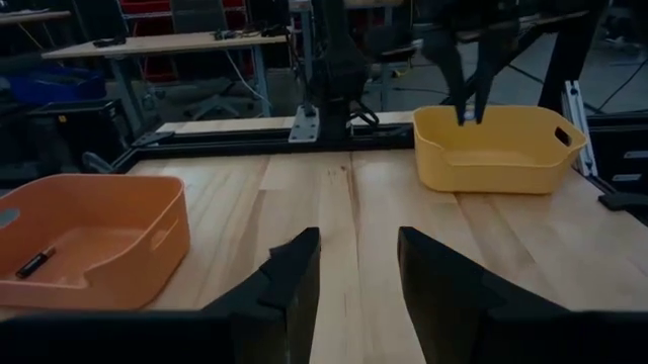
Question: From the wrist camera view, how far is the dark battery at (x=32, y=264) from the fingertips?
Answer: Roughly 0.431 metres.

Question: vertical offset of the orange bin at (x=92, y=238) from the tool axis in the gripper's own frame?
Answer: 0.148 metres down.

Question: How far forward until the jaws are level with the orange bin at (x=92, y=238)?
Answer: Roughly 0.266 metres.

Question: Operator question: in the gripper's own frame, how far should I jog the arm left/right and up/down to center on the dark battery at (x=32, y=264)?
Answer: 0.341 metres left, then 0.153 metres down.

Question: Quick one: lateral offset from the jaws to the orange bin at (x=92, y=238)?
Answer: 0.307 metres left.

